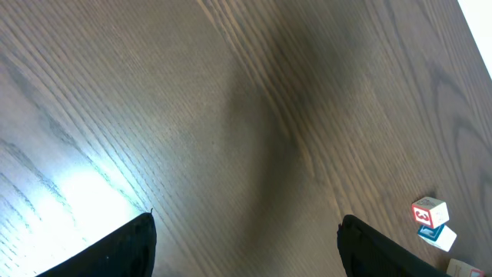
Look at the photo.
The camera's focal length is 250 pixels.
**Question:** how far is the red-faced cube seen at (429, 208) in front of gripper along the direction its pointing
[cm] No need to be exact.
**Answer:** approx. 20 centimetres

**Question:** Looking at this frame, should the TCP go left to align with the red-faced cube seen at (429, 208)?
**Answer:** no

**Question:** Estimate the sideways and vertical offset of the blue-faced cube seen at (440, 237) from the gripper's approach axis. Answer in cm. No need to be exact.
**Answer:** 28 centimetres right / 21 centimetres down

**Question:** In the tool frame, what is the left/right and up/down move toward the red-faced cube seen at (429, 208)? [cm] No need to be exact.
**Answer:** 26 centimetres right / 17 centimetres down

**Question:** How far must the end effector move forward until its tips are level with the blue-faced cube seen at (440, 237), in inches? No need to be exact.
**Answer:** approx. 7 inches

